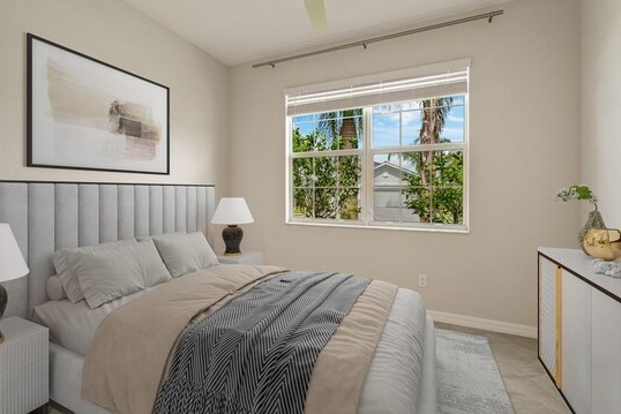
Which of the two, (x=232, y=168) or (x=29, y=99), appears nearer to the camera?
(x=29, y=99)

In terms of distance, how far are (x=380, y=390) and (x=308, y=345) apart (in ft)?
1.02

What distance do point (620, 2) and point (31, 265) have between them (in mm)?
4012

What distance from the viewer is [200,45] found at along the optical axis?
3.52m

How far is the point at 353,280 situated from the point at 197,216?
193 cm

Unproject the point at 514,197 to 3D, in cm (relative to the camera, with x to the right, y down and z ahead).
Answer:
(175, -8, 303)

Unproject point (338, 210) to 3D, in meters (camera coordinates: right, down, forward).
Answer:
(0.30, 0.04, 3.77)

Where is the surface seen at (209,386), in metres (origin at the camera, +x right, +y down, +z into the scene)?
(-0.42, 0.74, 1.35)

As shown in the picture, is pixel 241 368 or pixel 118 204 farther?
pixel 118 204

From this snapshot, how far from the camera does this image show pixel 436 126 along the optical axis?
3.36m

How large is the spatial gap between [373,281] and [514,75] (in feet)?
7.23

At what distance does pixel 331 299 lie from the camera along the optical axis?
1.93 metres

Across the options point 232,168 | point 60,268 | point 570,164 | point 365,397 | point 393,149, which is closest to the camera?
point 365,397

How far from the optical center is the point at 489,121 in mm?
3083

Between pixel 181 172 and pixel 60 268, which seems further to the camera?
pixel 181 172

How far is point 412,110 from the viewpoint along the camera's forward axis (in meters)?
3.44

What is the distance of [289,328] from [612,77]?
2600 millimetres

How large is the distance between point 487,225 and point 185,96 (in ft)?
10.5

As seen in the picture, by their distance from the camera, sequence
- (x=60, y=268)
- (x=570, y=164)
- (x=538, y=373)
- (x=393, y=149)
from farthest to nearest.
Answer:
(x=393, y=149)
(x=570, y=164)
(x=538, y=373)
(x=60, y=268)

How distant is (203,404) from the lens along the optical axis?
4.40 ft

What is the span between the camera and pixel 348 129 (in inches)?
146

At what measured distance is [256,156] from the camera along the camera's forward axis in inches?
158

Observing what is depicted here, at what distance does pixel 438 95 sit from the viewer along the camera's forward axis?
10.5ft
